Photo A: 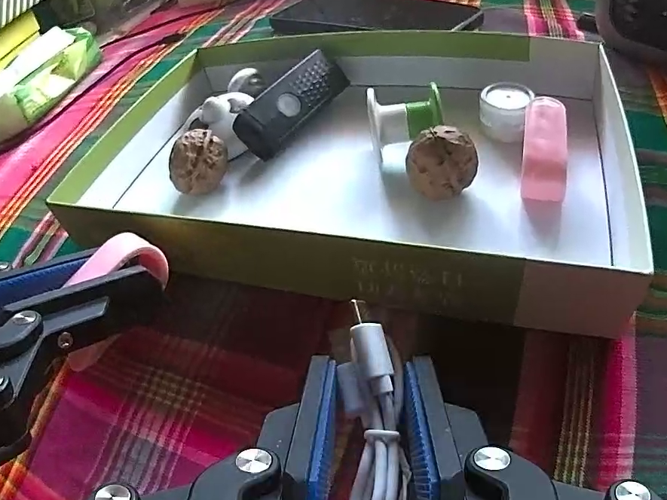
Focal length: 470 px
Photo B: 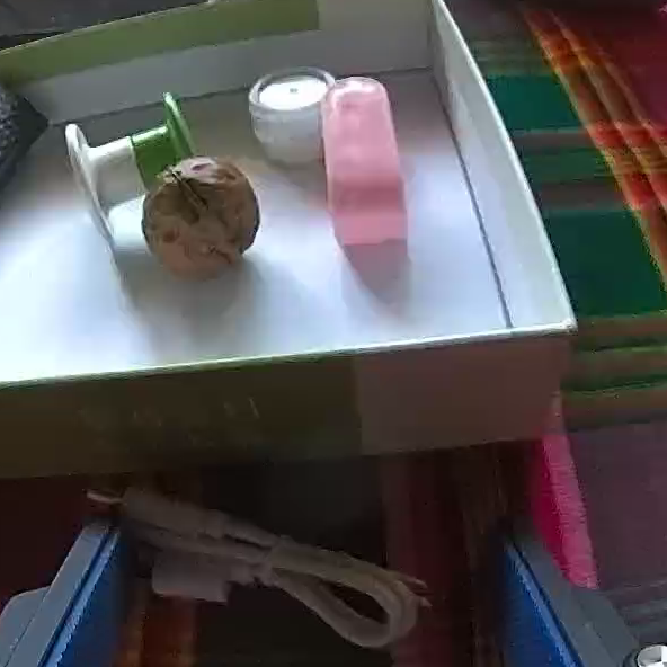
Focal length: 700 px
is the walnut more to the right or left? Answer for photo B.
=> left
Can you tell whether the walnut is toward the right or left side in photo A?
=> right
